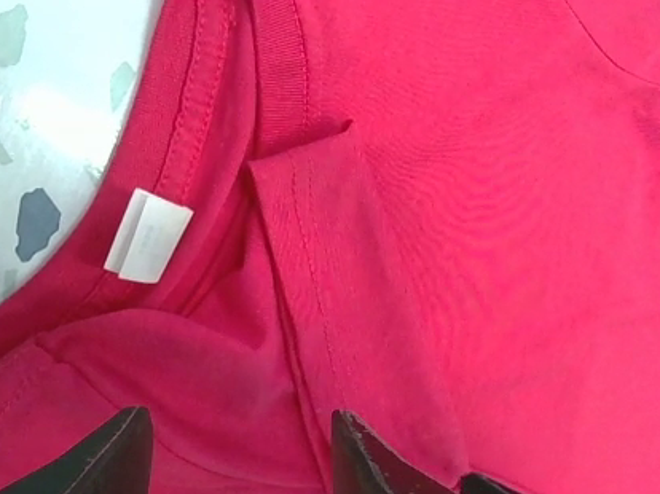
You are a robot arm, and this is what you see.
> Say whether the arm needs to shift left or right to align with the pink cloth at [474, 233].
right
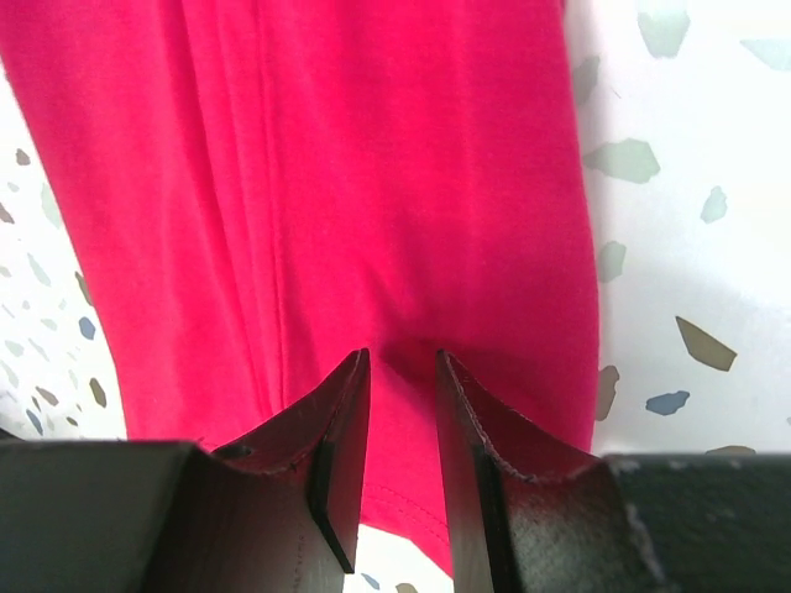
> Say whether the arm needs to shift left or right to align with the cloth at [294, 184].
left
